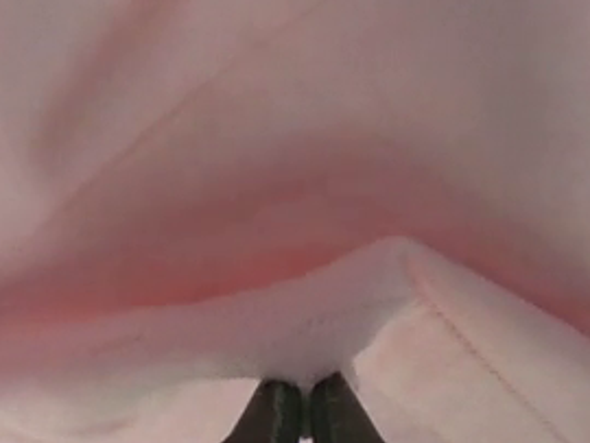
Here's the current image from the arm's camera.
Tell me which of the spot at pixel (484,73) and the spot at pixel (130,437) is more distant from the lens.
The spot at pixel (130,437) is the more distant one.
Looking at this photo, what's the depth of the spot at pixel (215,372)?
About 17.0cm.
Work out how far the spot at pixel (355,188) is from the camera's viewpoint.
Depth: 16.0cm.
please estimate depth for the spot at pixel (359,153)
Close to 15.7cm.
